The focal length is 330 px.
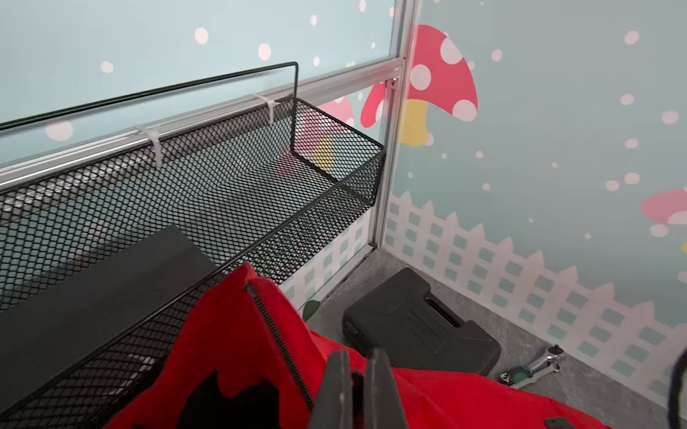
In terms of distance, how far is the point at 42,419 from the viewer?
175 millimetres

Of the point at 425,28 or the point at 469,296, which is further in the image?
the point at 469,296

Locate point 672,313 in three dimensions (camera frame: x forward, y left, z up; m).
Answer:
(0.544, -0.557, -0.157)

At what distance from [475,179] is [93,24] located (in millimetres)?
625

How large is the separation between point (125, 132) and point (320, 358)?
0.937 feet

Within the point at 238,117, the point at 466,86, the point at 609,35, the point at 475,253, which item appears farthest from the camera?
the point at 475,253

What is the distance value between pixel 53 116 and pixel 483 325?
73.6 centimetres

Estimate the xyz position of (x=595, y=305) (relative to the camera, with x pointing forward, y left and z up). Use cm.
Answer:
(61.7, -48.2, -16.0)

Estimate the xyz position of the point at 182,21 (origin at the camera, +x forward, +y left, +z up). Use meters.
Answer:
(0.318, 0.160, 0.181)

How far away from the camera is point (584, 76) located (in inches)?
18.76

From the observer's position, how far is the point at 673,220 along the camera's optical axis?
48.6cm

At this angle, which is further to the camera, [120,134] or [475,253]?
[475,253]

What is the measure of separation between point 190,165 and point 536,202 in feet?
1.93

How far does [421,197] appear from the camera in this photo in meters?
0.76

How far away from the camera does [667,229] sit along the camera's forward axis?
496 millimetres

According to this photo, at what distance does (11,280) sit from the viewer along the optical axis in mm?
280

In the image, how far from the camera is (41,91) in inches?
10.25

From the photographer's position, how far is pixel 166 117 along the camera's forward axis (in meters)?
0.34

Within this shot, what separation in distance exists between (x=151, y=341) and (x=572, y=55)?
620 mm

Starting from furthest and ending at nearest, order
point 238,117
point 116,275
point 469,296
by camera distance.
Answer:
point 469,296, point 238,117, point 116,275

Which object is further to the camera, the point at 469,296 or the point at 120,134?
the point at 469,296

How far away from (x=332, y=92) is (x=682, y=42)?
18.72 inches

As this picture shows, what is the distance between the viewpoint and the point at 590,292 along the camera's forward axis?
613mm
